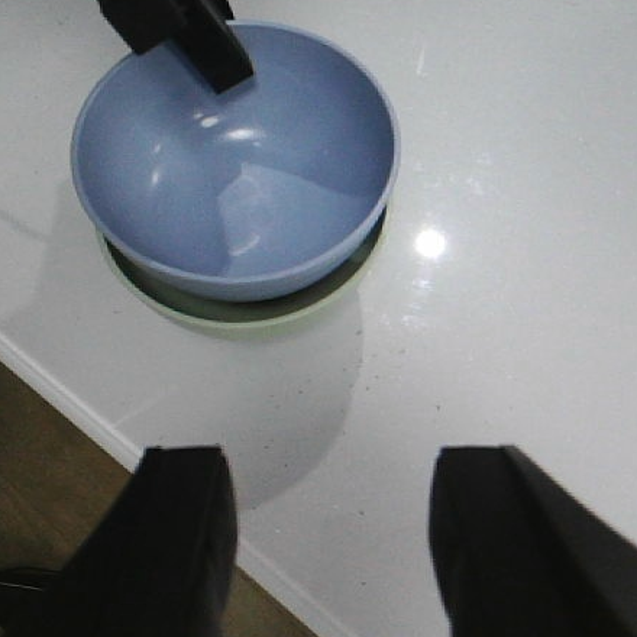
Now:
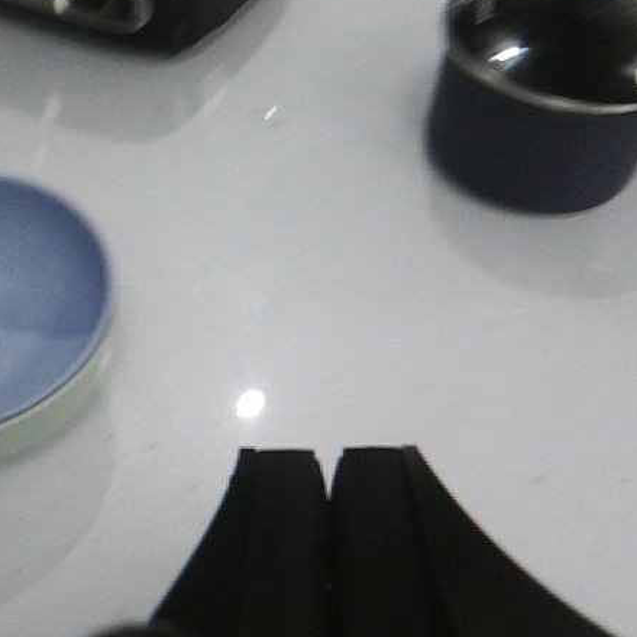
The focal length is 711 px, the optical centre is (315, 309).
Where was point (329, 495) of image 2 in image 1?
on the gripper
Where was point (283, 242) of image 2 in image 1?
[564, 143]
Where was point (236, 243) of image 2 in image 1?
[511, 137]
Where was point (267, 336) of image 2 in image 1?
[531, 254]
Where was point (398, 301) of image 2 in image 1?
out of view
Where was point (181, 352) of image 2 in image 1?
[438, 255]
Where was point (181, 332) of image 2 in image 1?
[440, 232]
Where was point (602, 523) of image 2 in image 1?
out of view
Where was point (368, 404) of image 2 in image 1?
[636, 355]
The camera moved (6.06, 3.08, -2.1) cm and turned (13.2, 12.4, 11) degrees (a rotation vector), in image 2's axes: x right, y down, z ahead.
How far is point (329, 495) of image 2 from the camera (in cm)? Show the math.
In image 1: it moves with the camera, so can't triangulate
Estimated depth ≈ 10.4 cm
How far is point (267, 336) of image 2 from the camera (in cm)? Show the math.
In image 1: (531, 254)
Lens distortion: small
With the camera's turn undone = (531, 254) rotated by (-13.2, -12.4, -11) degrees = (373, 393)
Disparity in x = 373 − 267 = 106 px
Pixels from centre = 373 − 315 = 58 px
Depth = (focal length × move right − pixels from centre × move ahead) ÷ disparity = (711 × 6.06 − 58 × (-2.1)) ÷ 106 = (4308.66 − (-121.8)) ÷ 106 = 4430.46 ÷ 106 = 41.8 cm
